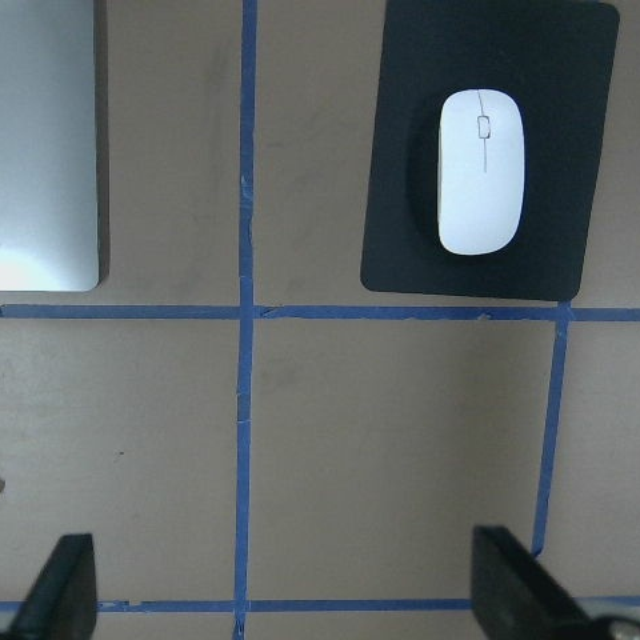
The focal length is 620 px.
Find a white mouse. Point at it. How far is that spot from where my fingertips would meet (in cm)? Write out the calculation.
Where the fingertips would meet: pixel (280, 547), depth ≈ 16.0 cm
White mouse: pixel (480, 134), depth ≈ 41.4 cm
Ahead = object depth - fingertip depth = 41.4 - 16.0 = 25.4 cm
Right of the fingertips ≈ 15.2 cm
Down from the fingertips ≈ -18.3 cm
Total distance = sqrt(ahead^2 + right^2 + down^2) = sqrt(25.4^2 + 15.2^2 + (-18.3)^2) = 34.8 cm
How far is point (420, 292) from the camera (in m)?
0.457
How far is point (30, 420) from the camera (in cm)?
46.7
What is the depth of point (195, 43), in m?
0.422
